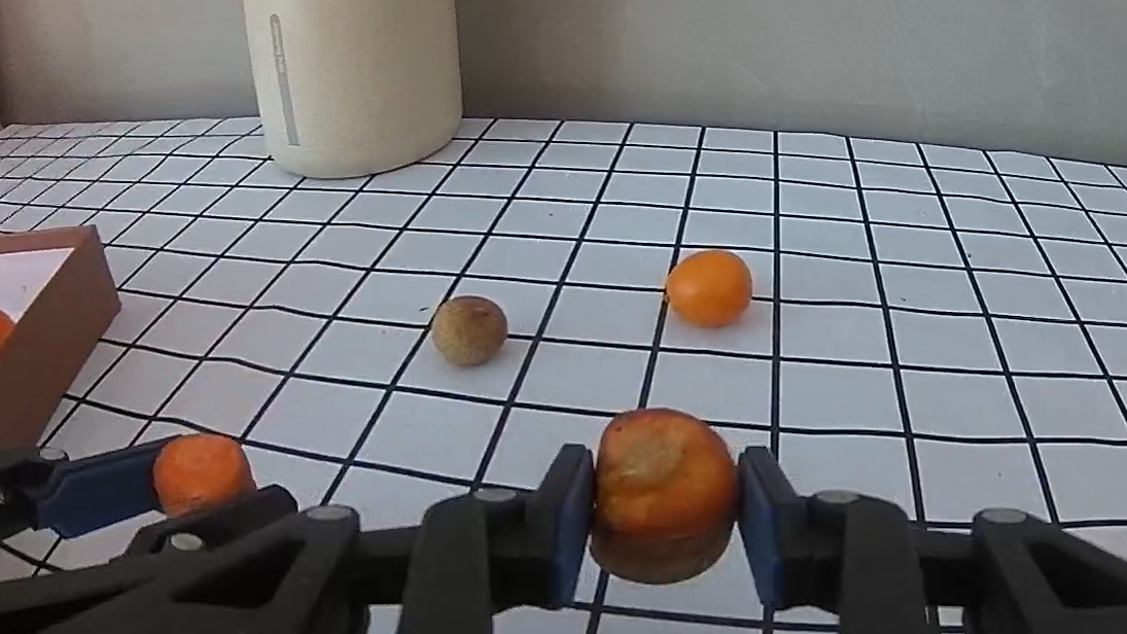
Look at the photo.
For a viewer looking at a mirror reflection of this photo, which item sits on the left-hand side, the brown round fruit @ (469, 324) or the small orange fruit @ (710, 287)?
the small orange fruit
Claim one: the small orange fruit @ (710, 287) sits left of the brown round fruit @ (469, 324). Claim two: the small orange fruit @ (710, 287) sits right of the brown round fruit @ (469, 324). Which claim is true, the second claim or the first claim?
the second claim
